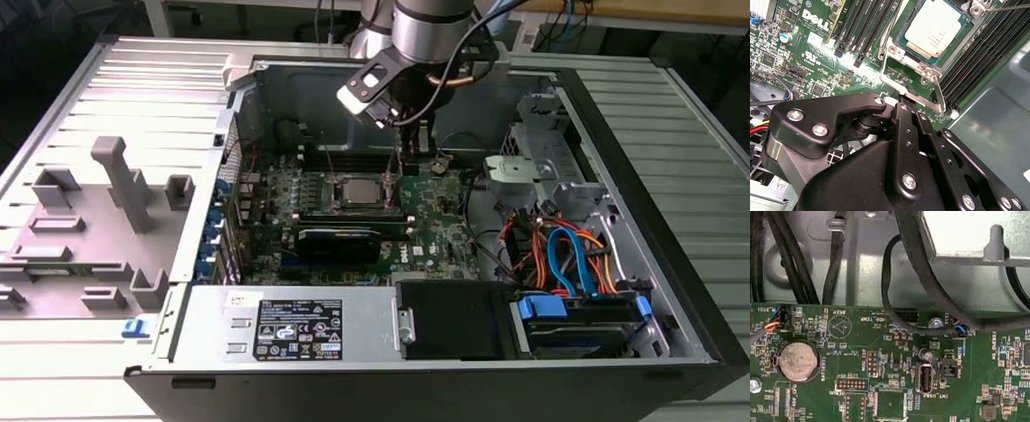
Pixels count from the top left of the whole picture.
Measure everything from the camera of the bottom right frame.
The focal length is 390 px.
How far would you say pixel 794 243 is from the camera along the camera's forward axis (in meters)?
0.215

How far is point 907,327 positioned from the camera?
203 millimetres

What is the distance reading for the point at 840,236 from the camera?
22.3 cm

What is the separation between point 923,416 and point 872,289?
2.94 inches

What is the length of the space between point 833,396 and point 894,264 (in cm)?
8.0

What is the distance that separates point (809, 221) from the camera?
22.8 centimetres

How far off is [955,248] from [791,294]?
124mm

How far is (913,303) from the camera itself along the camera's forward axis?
22.1 centimetres

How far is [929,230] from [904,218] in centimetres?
1.2

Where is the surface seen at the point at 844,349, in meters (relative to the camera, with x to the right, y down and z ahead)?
(-0.024, 0.017, 0.205)

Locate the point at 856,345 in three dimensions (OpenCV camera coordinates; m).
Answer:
(-0.018, 0.015, 0.205)

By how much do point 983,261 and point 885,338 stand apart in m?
0.086

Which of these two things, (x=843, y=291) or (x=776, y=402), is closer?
(x=776, y=402)

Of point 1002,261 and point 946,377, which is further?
point 946,377

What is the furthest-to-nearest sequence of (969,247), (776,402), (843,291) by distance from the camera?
(843,291) > (776,402) > (969,247)

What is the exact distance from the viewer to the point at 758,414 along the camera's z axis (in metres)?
0.202

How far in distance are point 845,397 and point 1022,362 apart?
0.094 m

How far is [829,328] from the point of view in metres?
0.206

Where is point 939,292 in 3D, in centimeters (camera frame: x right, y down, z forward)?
(1.9, -0.9, 15.0)

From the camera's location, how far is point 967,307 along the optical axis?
0.222 metres

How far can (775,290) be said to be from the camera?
0.223 metres

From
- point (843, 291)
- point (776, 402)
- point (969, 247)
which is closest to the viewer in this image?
point (969, 247)

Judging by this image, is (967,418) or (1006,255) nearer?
(1006,255)
